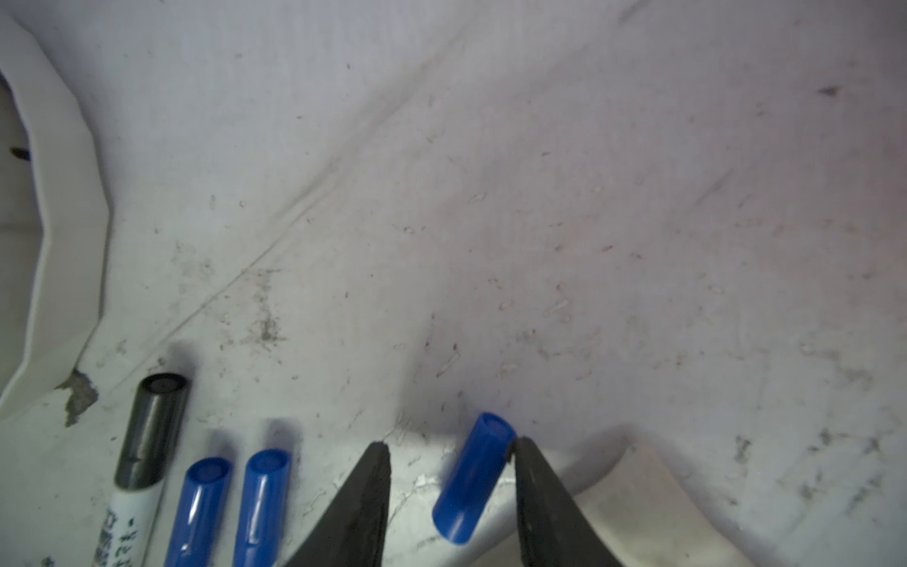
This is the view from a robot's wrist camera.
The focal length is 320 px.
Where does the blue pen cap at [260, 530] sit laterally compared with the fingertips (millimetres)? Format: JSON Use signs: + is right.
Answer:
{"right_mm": -60}
